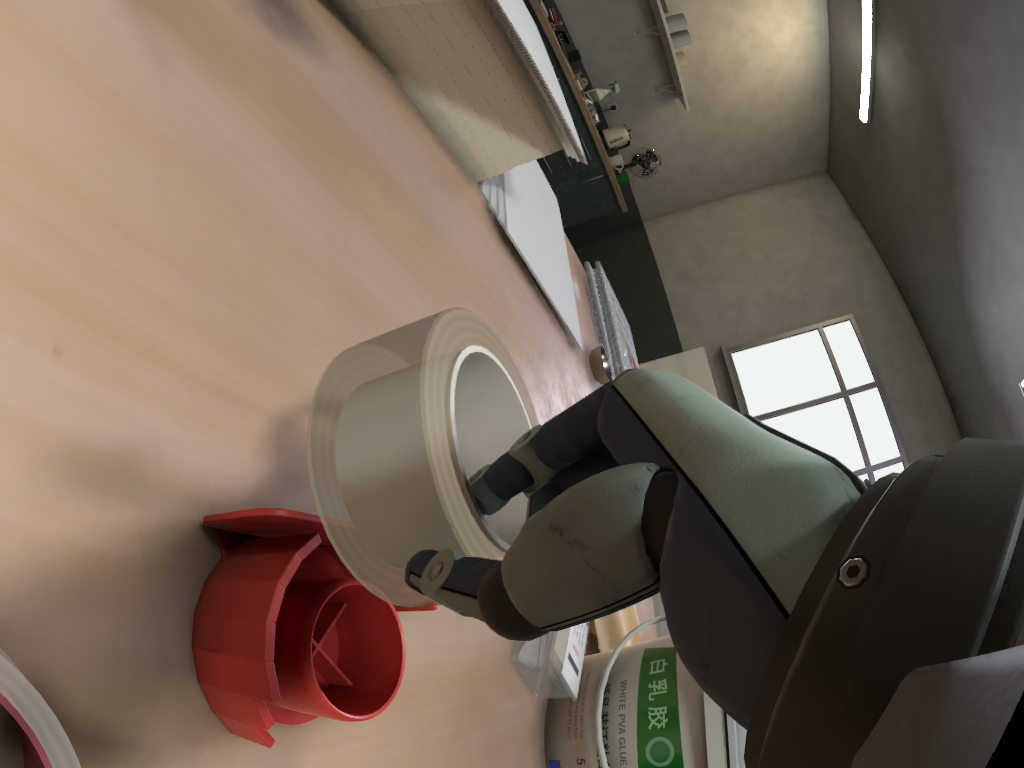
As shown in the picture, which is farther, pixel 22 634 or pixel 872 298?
pixel 872 298

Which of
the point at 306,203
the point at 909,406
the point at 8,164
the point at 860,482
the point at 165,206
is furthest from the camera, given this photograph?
the point at 909,406

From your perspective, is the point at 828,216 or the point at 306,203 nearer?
the point at 306,203

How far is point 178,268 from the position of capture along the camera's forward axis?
0.212 meters

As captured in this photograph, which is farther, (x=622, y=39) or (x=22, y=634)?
(x=622, y=39)

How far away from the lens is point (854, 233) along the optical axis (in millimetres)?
3466

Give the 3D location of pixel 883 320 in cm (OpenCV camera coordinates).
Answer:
(296.7, -50.7, 310.6)

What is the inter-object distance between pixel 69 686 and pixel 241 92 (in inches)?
14.42

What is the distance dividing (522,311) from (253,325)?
540 mm

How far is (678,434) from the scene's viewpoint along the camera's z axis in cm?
8.5

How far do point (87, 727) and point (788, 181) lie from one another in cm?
522.5

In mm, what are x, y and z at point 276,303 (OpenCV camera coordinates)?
(-147, -50, 280)

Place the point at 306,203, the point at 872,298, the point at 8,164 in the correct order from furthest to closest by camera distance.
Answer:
the point at 872,298
the point at 306,203
the point at 8,164

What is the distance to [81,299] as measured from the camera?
0.509 ft

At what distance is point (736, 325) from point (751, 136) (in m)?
1.693

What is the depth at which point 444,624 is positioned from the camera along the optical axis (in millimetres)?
352

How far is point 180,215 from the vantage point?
0.216 meters

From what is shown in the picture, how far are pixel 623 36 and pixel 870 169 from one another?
2.202 m

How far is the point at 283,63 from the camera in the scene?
32.1 cm

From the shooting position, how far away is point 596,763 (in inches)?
15.51

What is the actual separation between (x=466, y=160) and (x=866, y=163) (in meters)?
3.960

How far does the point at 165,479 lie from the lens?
0.181 m

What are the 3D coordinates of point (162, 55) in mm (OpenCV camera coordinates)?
(-220, -207, 203)
